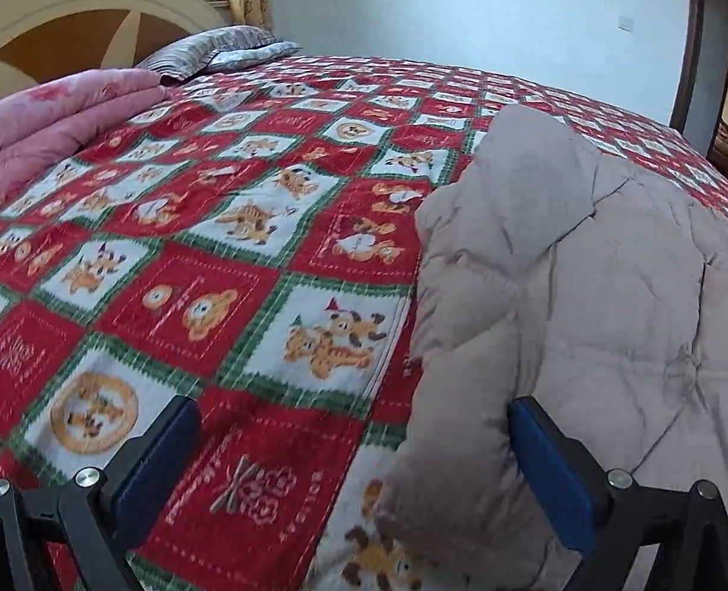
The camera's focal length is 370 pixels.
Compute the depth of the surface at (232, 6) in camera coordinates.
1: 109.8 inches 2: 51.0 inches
2
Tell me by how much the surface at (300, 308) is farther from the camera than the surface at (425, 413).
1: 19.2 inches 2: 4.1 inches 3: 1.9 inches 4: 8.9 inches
2
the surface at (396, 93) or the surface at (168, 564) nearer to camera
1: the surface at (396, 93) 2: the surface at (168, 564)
2
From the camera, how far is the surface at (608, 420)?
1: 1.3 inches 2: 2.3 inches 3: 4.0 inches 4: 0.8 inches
3
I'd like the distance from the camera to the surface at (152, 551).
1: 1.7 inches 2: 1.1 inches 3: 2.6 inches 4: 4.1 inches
4
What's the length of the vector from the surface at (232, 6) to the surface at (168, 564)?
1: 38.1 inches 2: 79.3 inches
2
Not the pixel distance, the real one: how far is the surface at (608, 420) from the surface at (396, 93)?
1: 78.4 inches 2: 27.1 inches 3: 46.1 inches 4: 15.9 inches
2
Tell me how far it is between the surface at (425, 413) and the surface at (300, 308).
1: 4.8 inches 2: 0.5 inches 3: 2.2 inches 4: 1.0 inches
1
